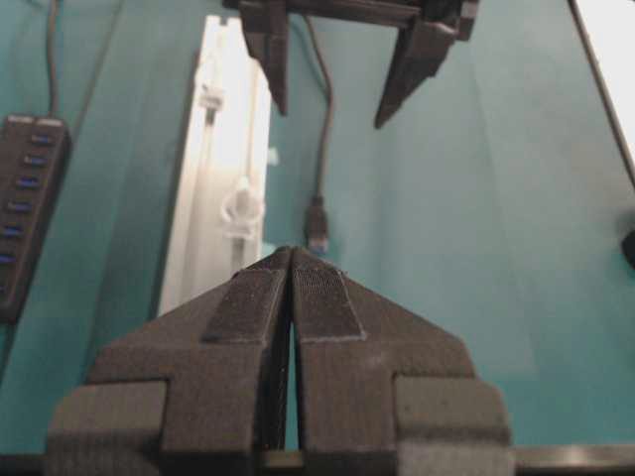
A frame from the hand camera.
1. What depth would a depth sensor at the camera report for the spot at pixel (156, 210)? I need it in inches. Just the number.
17.8
2. Let me know the depth of the spot at pixel (339, 253). I need it in inches. Just the number.
18.0
3. Would you say the spot at pixel (465, 272) or the spot at pixel (522, 40) is farther from the camera?
spot at pixel (522, 40)
4. Would you say the spot at pixel (69, 294) sits under 40 inches away from the camera?
yes
5. How far away from the viewer does the spot at pixel (298, 169) sit? I need it in inches. Just the number.
19.6
6. What's the depth of the spot at pixel (592, 129) in this frame? I need it in inches. Just the number.
22.7
